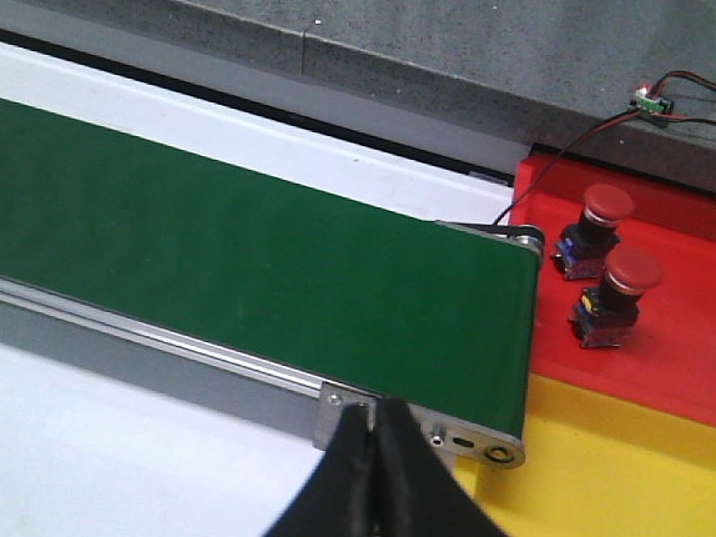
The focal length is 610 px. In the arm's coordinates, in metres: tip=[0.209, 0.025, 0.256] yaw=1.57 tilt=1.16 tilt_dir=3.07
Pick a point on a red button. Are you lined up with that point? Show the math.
Red button: at (631, 266)
Going straight down, the gripper lands: below the image
Offset right in the image ≈ 0.196 m
Offset up in the image ≈ 0.243 m
Image right, in the arm's axes = (cos(yaw), sin(yaw)) = (cos(1.57), sin(1.57)) = (0.001, 1.000)
Image up, in the arm's axes = (-sin(yaw), cos(yaw)) = (-1.000, 0.001)
Move = offset right × image right + offset up × image up = 0.196 × (0.001, 1.000) + 0.243 × (-1.000, 0.001) = (-0.243, 0.196) m
Goal = tip + move = (0.209, 0.025) + (-0.243, 0.196) = (-0.034, 0.221) m
Length of the move = √((-0.243)² + 0.196²) = 0.312 m
Lined up (within 0.02 m)? 0.312 ≥ 0.02, so no
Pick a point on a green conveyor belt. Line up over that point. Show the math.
Green conveyor belt: at (377, 300)
Going straight down, the gripper lands: below the image
Offset right in the image ≈ 0.024 m
Offset up in the image ≈ 0.198 m
Image right, in the arm's axes = (cos(yaw), sin(yaw)) = (cos(1.57), sin(1.57)) = (0.001, 1.000)
Image up, in the arm's axes = (-sin(yaw), cos(yaw)) = (-1.000, 0.001)
Move = offset right × image right + offset up × image up = 0.024 × (0.001, 1.000) + 0.198 × (-1.000, 0.001) = (-0.198, 0.024) m
Goal = tip + move = (0.209, 0.025) + (-0.198, 0.024) = (0.011, 0.049) m
Length of the move = √((-0.198)² + 0.024²) = 0.199 m
Lined up to begin with (within 0.02 m)? 0.199 ≥ 0.02, so no
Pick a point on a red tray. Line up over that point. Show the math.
Red tray: at (695, 359)
Going straight down, the gripper lands: below the image
Offset right in the image ≈ 0.277 m
Offset up in the image ≈ 0.233 m
Image right, in the arm's axes = (cos(yaw), sin(yaw)) = (cos(1.57), sin(1.57)) = (0.001, 1.000)
Image up, in the arm's axes = (-sin(yaw), cos(yaw)) = (-1.000, 0.001)
Move = offset right × image right + offset up × image up = 0.277 × (0.001, 1.000) + 0.233 × (-1.000, 0.001) = (-0.233, 0.277) m
Goal = tip + move = (0.209, 0.025) + (-0.233, 0.277) = (-0.024, 0.302) m
Length of the move = √((-0.233)² + 0.277²) = 0.362 m
Lined up to begin with (within 0.02 m)? 0.362 ≥ 0.02, so no
